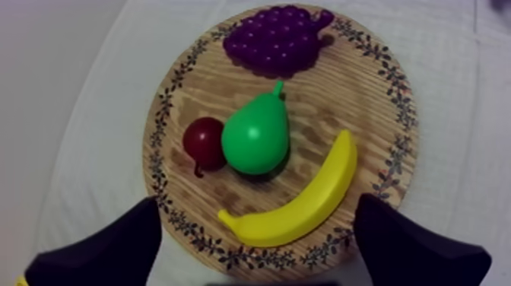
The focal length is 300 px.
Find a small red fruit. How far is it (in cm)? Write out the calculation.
Location: (203, 143)
Opposite edges: (201, 118), (205, 170)
Size in pixels = sqrt((205 - 201)^2 + (170 - 118)^2) = 52 px
True size: about 5.7 cm
Distance = focal length * true size / size in pixels = 300 * 5.7 / 52 = 32.9 cm
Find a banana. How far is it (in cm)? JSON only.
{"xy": [304, 198], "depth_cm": 25.8}
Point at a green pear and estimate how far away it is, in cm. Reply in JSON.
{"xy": [257, 135], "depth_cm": 27.0}
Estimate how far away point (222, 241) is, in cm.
30.6
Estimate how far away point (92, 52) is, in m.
0.486
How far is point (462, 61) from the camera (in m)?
0.271
